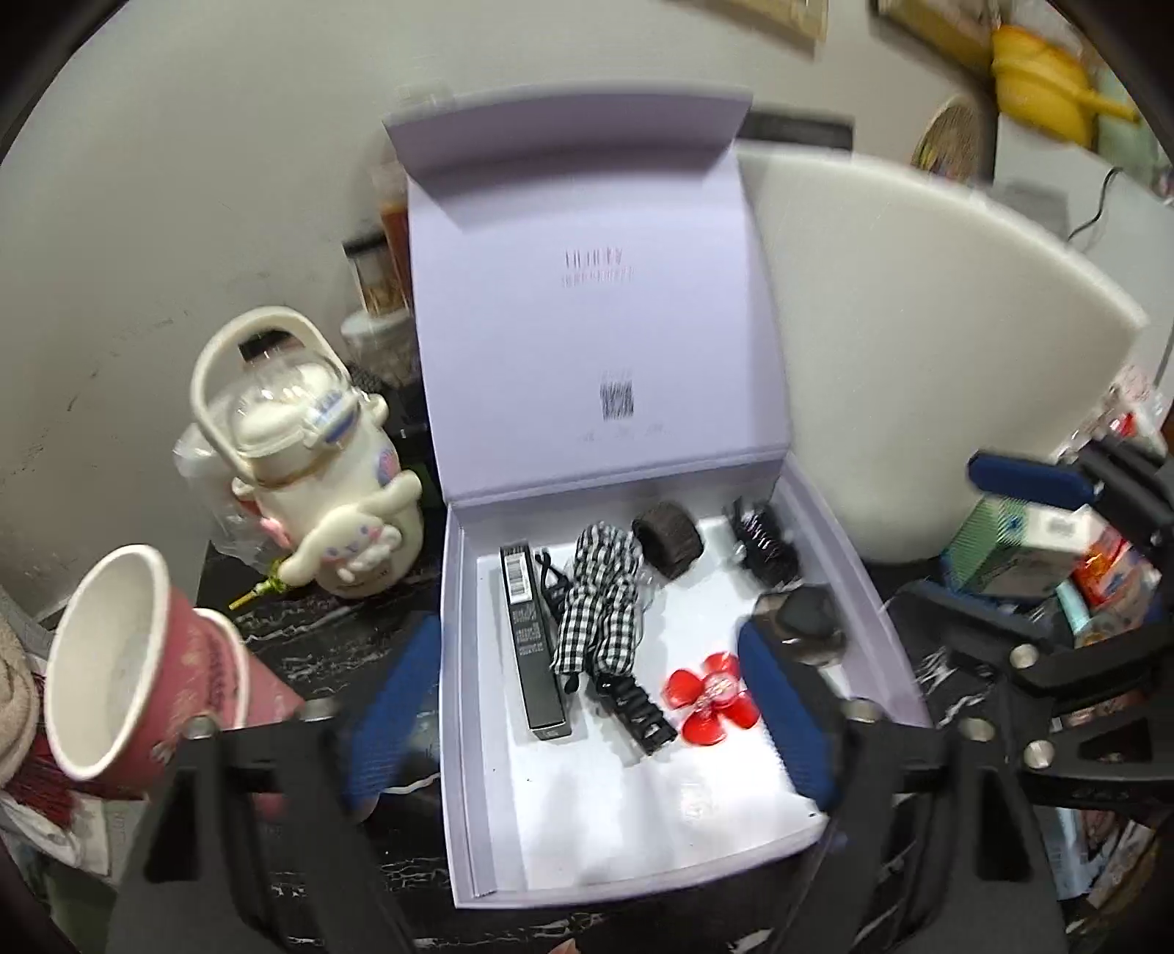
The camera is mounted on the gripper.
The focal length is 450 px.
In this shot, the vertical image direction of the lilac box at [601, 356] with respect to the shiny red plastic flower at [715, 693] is up.
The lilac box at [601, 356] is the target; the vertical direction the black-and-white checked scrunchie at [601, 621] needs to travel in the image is up.
